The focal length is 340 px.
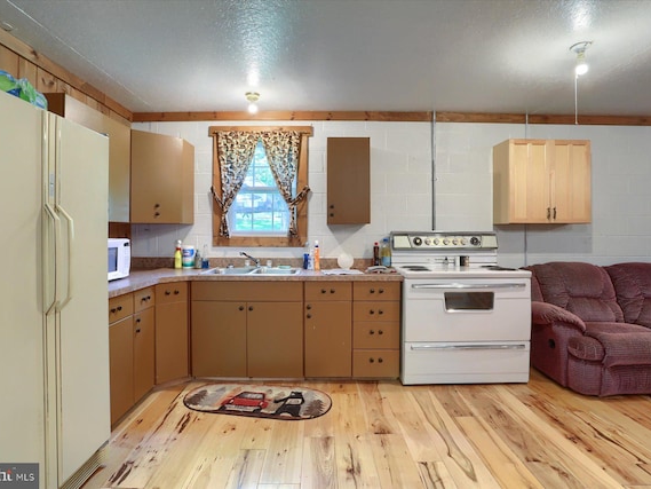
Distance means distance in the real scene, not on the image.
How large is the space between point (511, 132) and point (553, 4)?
1.77 meters

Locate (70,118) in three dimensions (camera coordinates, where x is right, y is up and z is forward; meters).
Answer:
(-1.55, 0.76, 2.06)

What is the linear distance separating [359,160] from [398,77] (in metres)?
0.75

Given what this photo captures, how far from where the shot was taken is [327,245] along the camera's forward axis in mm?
3346

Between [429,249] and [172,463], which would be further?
[429,249]

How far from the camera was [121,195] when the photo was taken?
2661 millimetres

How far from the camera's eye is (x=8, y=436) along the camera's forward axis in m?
1.24

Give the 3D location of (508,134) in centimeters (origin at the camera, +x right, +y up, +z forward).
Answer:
(184, 110, 340)

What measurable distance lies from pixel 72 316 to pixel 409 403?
213cm

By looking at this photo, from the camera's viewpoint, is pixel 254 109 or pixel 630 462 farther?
pixel 254 109

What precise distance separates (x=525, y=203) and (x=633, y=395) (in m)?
1.68

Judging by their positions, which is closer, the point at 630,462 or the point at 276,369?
the point at 630,462

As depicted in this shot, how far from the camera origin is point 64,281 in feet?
4.69

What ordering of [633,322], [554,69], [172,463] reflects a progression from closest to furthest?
[172,463] → [554,69] → [633,322]

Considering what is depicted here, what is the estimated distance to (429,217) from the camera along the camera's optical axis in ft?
11.1

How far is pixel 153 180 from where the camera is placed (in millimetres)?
2901

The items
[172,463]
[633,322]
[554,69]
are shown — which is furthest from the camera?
[633,322]

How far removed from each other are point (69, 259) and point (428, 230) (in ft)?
9.36

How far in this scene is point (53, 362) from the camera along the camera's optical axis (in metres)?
1.43

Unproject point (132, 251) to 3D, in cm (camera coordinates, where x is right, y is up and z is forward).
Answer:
(-190, -7, 333)

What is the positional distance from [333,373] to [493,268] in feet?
5.57

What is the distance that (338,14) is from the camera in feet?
6.05

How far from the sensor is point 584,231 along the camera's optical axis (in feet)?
11.2
